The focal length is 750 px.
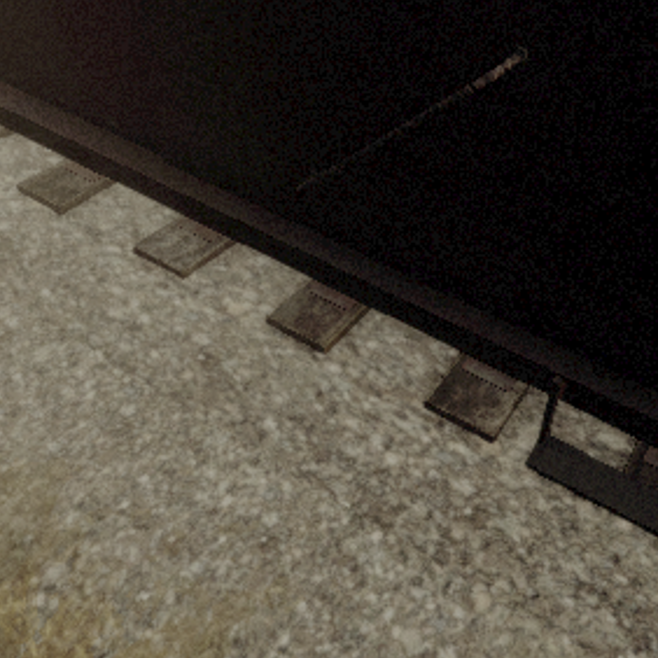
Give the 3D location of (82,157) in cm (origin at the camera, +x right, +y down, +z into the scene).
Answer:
(-105, -79, 353)

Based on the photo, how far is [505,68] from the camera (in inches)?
74.6

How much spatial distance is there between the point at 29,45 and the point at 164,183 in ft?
3.13

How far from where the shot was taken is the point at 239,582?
142 inches

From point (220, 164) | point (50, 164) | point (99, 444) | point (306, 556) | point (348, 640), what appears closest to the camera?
point (220, 164)

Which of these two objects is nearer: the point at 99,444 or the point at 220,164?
the point at 220,164

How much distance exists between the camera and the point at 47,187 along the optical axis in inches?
207

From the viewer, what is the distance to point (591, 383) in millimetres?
2434

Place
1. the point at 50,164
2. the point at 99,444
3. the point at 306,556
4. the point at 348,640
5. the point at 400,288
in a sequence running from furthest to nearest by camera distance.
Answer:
the point at 50,164
the point at 99,444
the point at 306,556
the point at 348,640
the point at 400,288

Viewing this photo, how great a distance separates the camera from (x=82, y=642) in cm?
363

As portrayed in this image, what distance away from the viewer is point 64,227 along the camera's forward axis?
5.08m

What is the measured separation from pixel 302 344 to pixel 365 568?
4.08 ft

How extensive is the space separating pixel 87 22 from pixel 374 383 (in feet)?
7.16

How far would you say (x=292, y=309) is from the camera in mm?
4416

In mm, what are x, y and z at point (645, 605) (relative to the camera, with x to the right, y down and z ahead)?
(1377, 1169, 3253)

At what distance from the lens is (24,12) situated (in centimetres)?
338

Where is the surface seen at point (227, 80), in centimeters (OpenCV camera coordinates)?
(-36, -93, 278)

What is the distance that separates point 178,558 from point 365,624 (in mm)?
873

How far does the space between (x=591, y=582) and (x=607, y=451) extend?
646 mm

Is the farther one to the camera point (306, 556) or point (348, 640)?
point (306, 556)

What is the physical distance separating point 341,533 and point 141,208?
2.59 m

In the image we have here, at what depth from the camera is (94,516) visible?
3896 millimetres

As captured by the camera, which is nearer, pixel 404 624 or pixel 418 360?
pixel 404 624
